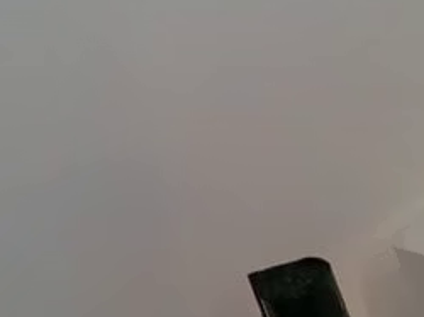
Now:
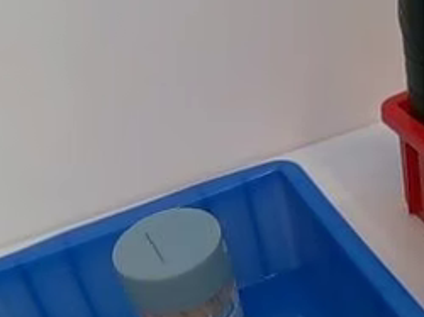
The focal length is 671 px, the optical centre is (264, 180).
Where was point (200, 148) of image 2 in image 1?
out of view
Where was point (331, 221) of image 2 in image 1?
out of view
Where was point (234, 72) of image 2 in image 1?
out of view
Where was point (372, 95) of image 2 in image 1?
out of view
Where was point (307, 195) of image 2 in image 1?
out of view
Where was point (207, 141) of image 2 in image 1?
out of view
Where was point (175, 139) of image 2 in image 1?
out of view
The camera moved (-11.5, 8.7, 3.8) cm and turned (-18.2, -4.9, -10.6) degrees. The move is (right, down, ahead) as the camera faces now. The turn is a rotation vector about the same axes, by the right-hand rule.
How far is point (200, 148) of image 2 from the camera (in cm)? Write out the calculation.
Match in image 1: out of view, so can't triangulate
Estimated depth ≈ 47.3 cm
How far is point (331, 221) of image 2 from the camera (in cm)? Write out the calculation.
Match in image 1: out of view, so can't triangulate
Estimated depth ≈ 30.7 cm
